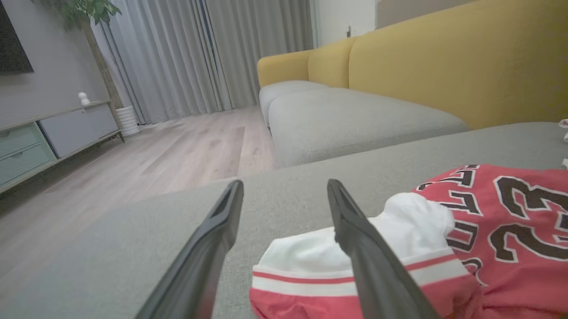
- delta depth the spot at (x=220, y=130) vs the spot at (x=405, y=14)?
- about 1.06 m
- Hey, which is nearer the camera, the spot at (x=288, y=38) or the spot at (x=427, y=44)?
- the spot at (x=427, y=44)
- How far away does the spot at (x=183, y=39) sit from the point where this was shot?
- about 3.14 m
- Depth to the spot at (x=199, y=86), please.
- about 3.42 m
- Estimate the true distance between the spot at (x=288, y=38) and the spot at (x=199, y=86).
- about 1.59 m
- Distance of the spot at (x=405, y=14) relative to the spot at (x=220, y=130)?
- about 1.88 m
